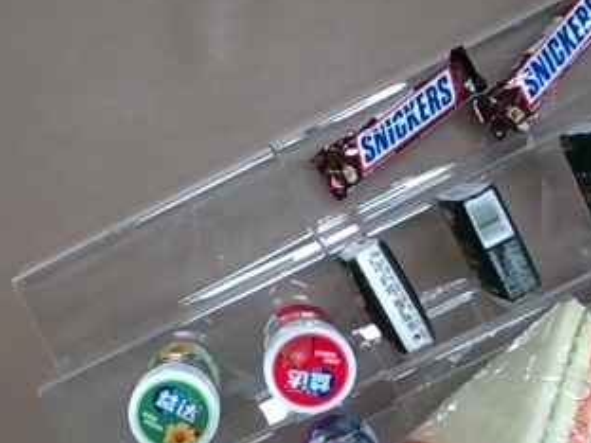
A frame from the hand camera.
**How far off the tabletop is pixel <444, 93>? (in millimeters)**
about 46 mm

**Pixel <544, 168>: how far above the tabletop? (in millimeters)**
about 16 mm

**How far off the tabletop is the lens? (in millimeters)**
about 590 mm

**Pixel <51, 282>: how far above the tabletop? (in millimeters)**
about 0 mm

